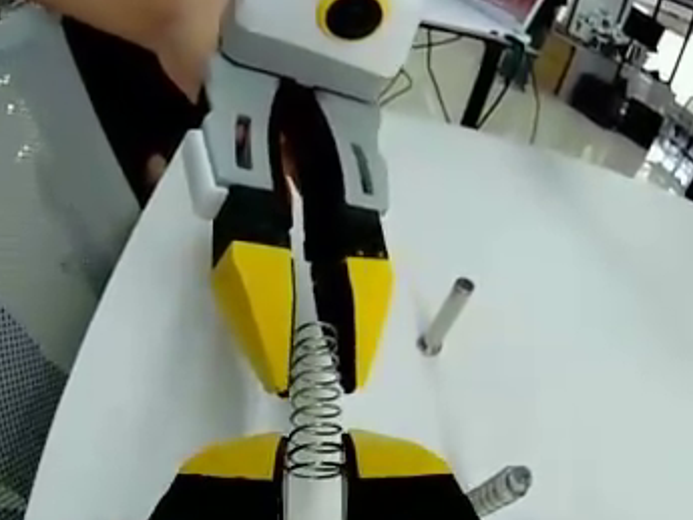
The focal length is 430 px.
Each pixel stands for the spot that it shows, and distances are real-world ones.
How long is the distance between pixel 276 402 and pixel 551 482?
6.72 inches

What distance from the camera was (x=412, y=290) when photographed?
0.304 metres

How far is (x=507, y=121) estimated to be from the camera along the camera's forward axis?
10.744 feet

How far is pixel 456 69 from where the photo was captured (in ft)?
11.009

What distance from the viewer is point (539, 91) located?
168.40 inches

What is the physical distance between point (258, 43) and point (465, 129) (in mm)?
489

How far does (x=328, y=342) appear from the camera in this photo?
5.51 inches

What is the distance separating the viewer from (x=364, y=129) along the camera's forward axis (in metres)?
0.185

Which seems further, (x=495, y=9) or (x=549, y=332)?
(x=495, y=9)

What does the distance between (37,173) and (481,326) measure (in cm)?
31.2

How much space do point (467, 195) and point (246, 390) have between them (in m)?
0.312

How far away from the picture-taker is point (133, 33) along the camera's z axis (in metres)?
0.204

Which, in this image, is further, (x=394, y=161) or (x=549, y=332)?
(x=394, y=161)

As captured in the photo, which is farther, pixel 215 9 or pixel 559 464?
pixel 559 464

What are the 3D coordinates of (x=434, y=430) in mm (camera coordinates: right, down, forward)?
(51, 95, 222)

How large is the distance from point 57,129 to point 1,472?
0.697 ft

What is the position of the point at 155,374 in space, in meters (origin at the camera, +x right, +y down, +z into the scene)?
(-0.101, 0.063, 0.207)

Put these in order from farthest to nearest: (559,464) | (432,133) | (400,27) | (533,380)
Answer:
(432,133) → (533,380) → (559,464) → (400,27)

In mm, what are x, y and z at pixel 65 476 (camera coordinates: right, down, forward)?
(-129, 105, 149)

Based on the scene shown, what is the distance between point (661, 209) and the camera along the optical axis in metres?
0.595

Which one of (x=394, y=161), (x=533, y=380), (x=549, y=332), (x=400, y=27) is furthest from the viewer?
(x=394, y=161)

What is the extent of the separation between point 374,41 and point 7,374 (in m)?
0.247

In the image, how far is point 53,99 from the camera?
212mm
